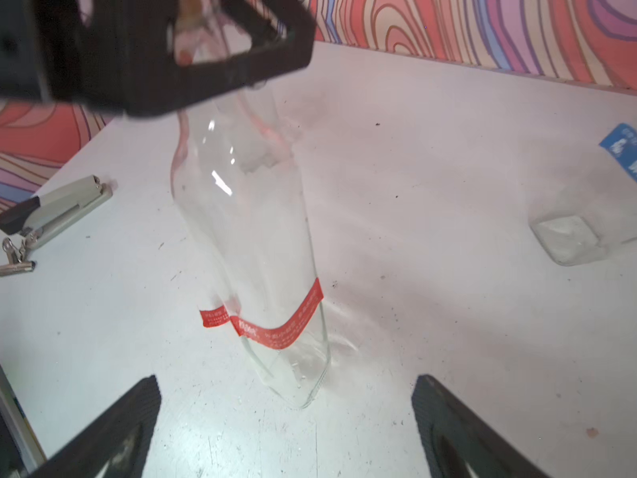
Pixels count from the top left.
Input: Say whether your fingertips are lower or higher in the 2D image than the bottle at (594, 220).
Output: lower
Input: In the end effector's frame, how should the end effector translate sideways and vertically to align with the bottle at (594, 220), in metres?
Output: right 0.319 meters / down 0.021 meters
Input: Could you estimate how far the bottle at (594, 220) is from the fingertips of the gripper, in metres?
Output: 0.376 meters
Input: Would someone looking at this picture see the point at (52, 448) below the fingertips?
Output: yes
